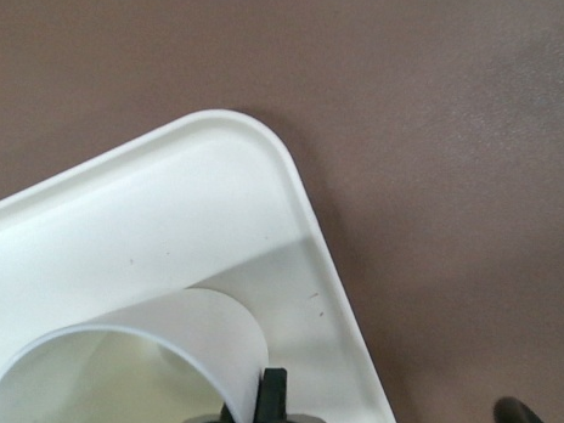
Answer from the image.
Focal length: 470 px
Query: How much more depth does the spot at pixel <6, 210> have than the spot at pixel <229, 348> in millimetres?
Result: ~67 millimetres.
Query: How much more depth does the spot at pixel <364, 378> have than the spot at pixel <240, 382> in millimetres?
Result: ~59 millimetres.
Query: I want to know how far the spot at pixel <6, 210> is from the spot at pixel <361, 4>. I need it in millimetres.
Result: ~176 millimetres.
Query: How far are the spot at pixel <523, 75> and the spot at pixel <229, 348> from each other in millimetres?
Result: ~148 millimetres.
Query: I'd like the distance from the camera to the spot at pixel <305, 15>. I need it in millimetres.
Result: ~191 millimetres.
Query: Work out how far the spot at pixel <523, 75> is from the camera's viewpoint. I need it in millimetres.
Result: ~179 millimetres.
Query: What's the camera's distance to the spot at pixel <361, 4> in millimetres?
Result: ~187 millimetres.
